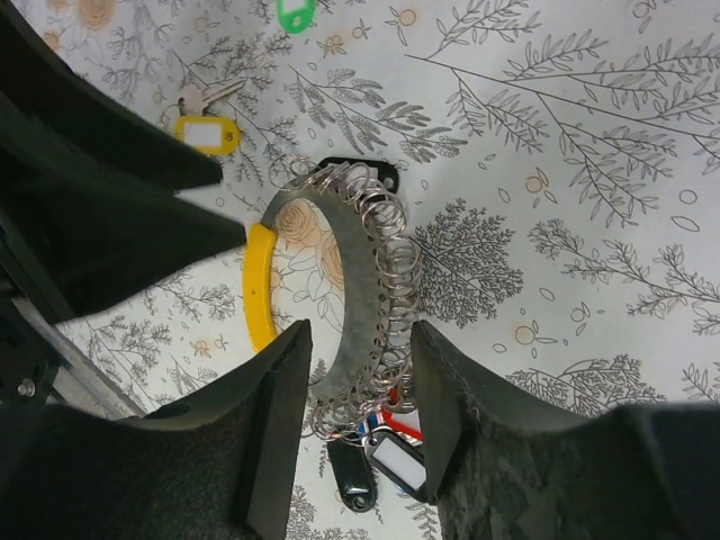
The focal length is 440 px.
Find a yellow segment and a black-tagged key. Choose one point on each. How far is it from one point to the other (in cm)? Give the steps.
Yellow segment: at (261, 241), depth ≈ 25.9 cm
Black-tagged key: at (353, 477), depth ≈ 25.0 cm
Difference in the image plane ≈ 14.6 cm
Depth difference = 25.9 - 25.0 = 0.9 cm
Straight-line distance = √(difference in the image plane² + depth difference²) = √(14.6² + 0.9²) = 14.6 cm
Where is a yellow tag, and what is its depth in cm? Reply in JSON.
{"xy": [214, 135], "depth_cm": 27.1}
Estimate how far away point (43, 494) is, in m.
0.032
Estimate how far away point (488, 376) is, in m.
0.095
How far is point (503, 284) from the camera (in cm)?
21.6
